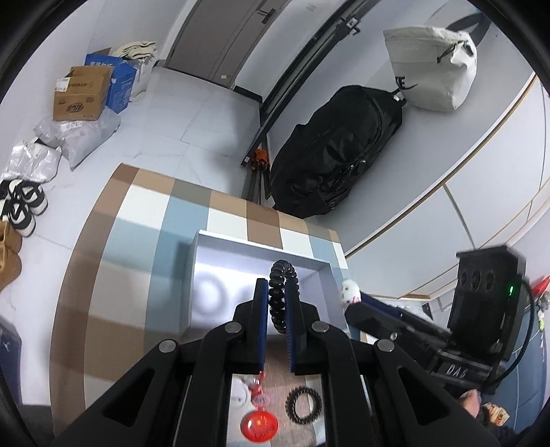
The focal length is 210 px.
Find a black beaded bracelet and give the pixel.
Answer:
(282, 292)

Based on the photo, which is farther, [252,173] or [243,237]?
[252,173]

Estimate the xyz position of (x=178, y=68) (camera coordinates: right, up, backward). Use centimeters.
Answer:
(-104.2, 180.2, -159.0)

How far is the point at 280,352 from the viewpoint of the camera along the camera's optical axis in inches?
9.14

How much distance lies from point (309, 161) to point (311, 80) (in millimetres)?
880

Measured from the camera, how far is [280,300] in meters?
0.117

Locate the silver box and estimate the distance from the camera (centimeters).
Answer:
(220,241), 21.7 centimeters

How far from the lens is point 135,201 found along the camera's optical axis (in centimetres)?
23.9

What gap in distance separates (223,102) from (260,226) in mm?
1784

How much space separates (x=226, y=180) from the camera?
1.034m

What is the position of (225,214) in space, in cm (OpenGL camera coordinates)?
(-7.5, 3.1, -32.0)

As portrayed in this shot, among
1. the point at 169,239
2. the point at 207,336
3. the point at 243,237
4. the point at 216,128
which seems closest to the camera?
the point at 207,336

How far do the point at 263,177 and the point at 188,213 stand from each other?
0.895m

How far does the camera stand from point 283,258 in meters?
0.258

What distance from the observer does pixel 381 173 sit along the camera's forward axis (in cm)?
49.3

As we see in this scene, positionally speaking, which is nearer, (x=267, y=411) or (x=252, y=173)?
(x=267, y=411)

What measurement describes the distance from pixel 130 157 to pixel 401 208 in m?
1.056

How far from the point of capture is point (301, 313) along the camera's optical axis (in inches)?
3.55

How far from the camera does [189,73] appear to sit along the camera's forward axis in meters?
1.685
